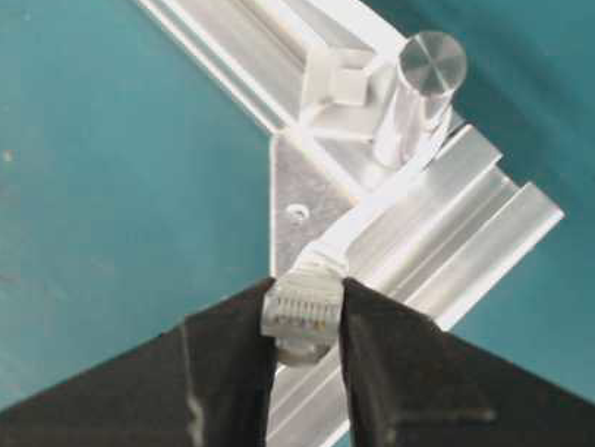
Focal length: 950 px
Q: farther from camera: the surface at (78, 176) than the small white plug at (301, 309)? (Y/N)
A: Y.
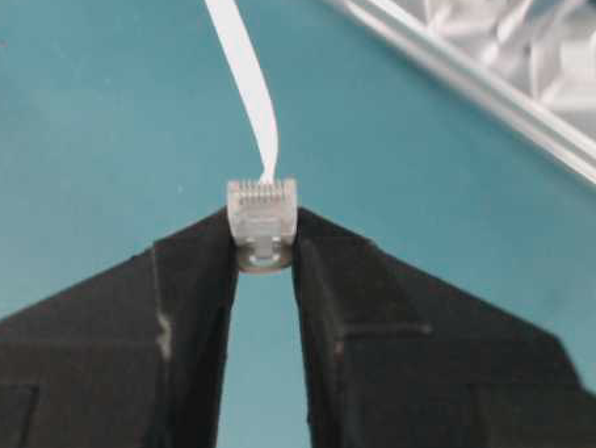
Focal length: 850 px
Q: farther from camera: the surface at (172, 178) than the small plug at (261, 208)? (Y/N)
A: Y.
